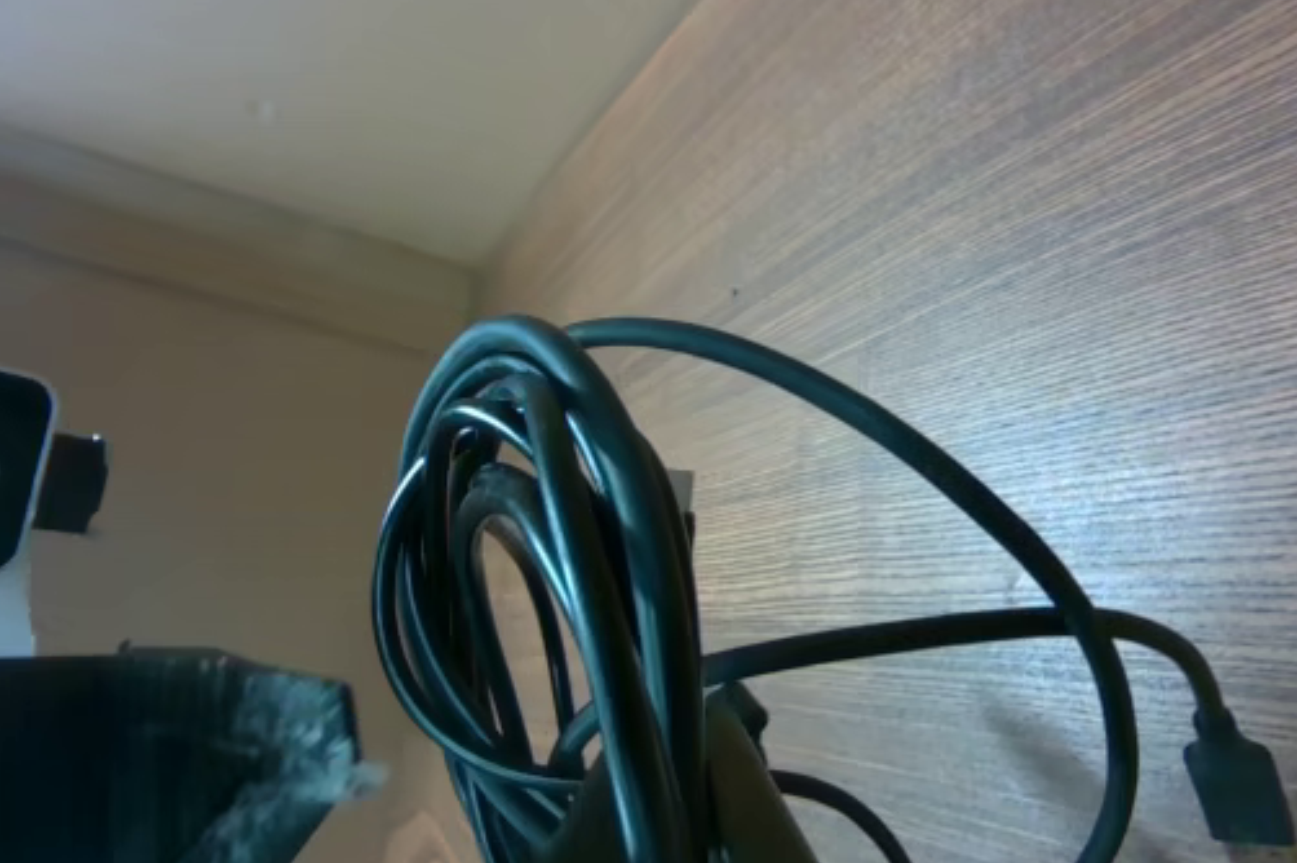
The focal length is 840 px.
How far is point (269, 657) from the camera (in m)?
0.79
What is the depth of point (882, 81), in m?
0.34
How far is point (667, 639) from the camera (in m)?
0.08
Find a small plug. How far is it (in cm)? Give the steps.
Position in the image: (1228, 763)
Endpoints: (1203, 807), (1279, 782)
Span in the image = sqrt((1279 - 1203)**2 + (807 - 782)**2) = 80 px
Actual span ~ 1.6 cm
Distance = focal length * actual span / span in the image = 840 * 1.6 / 80 = 16.8 cm
